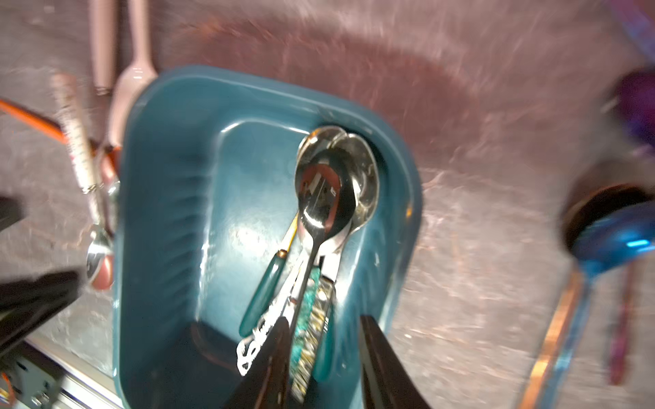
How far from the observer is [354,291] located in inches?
7.12

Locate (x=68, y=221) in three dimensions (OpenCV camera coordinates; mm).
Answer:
(-250, 20, 225)

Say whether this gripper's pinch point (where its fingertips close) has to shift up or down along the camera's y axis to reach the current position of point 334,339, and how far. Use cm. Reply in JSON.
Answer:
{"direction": "down", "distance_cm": 5.6}

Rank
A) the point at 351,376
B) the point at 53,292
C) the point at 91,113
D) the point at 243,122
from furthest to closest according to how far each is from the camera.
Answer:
1. the point at 91,113
2. the point at 243,122
3. the point at 351,376
4. the point at 53,292

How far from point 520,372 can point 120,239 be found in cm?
30.3

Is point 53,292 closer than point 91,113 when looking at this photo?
Yes

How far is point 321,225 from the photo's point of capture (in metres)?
0.15

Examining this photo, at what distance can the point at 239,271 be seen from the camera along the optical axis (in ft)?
0.67

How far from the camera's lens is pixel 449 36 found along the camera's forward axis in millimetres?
148

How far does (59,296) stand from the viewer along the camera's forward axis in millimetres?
103

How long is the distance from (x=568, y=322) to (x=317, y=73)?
25.3 centimetres

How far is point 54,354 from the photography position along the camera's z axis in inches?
10.50

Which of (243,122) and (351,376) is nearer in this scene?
(351,376)

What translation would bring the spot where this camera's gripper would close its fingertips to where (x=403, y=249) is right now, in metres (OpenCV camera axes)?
(0.038, -0.028, 0.016)

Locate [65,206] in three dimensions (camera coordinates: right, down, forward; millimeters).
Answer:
(-249, 5, 222)

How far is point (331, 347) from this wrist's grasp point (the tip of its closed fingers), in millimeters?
112

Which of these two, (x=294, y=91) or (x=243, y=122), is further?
(x=243, y=122)

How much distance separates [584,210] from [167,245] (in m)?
0.28

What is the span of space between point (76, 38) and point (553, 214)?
1.264 feet

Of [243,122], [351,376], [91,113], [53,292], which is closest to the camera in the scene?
[53,292]

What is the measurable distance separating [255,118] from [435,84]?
0.13m

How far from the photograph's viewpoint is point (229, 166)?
0.19m

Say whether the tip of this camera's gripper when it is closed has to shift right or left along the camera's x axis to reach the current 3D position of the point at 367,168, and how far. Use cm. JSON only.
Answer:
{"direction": "right", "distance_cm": 2.6}

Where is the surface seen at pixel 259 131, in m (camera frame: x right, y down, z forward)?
(-0.049, -0.049, 0.176)

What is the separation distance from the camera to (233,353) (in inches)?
8.51

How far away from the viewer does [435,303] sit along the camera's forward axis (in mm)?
184

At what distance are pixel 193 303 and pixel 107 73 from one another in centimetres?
19.1
